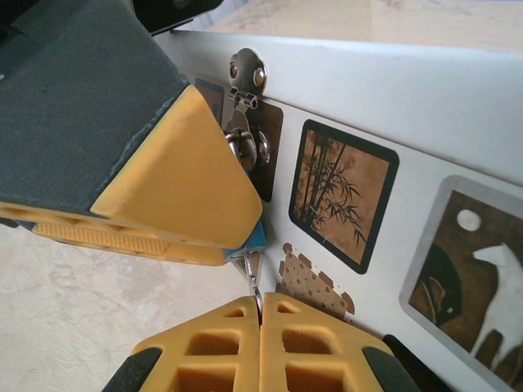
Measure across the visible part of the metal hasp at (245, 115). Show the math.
True size ≈ 3.5 cm
Edge pixels: (243, 49), (248, 169)
Apparent size = √((248 − 243)² + (169 − 49)²) = 120 px
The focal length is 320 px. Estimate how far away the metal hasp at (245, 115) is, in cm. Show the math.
Depth = focal length × true size / apparent size = 320 × 3.5 / 120 = 9.3 cm
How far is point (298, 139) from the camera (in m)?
0.081
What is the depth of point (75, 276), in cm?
30.6
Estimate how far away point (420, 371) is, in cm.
6.1
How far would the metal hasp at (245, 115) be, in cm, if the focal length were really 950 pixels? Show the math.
Depth = focal length × true size / apparent size = 950 × 3.5 / 120 = 27.7 cm
